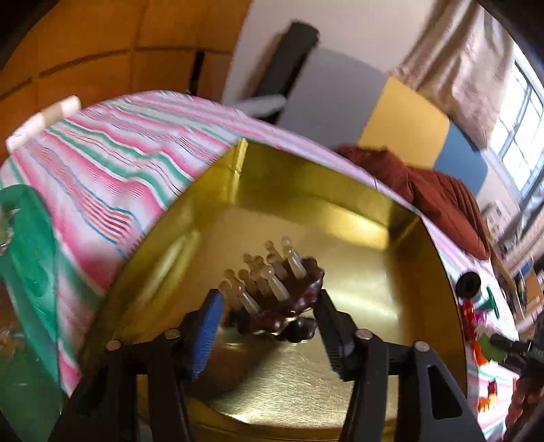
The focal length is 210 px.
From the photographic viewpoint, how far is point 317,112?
803mm

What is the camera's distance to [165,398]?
0.136ft

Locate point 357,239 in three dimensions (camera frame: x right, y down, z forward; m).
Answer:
(0.114, 0.003, 0.245)

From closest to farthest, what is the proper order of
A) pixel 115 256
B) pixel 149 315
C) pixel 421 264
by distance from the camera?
pixel 149 315 → pixel 115 256 → pixel 421 264

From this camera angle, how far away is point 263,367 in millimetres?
124

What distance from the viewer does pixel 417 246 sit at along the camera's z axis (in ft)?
0.768

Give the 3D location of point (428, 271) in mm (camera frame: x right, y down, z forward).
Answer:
(200, 43, 198)

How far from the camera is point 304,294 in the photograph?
102 mm

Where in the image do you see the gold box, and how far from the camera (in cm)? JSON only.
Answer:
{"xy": [405, 331], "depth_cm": 16.9}

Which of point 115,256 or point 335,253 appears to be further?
point 335,253

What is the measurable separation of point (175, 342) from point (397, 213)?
303 millimetres

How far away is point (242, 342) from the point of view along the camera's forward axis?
0.132 metres

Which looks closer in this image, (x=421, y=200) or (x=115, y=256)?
(x=115, y=256)

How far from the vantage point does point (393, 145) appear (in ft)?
2.451

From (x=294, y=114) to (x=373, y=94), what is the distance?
38.8 centimetres

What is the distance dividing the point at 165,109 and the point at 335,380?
1.814 feet

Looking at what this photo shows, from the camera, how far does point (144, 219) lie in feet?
0.551

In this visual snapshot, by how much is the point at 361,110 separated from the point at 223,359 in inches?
38.86
